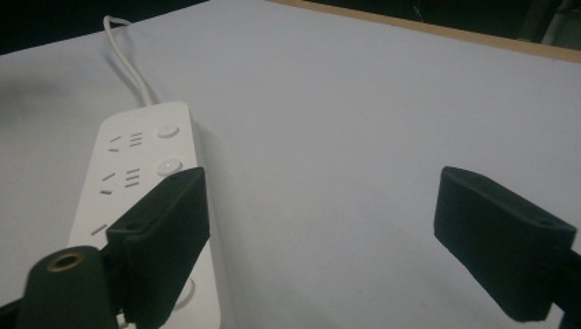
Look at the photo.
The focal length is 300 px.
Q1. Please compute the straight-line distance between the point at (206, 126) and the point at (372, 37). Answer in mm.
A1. approx 283 mm

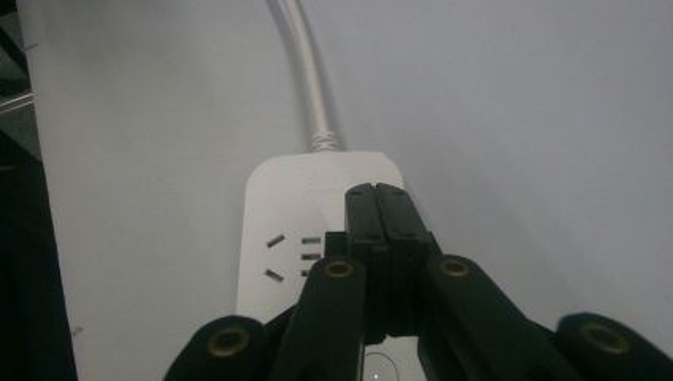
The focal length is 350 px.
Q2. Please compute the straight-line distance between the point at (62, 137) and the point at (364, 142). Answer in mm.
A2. approx 175 mm

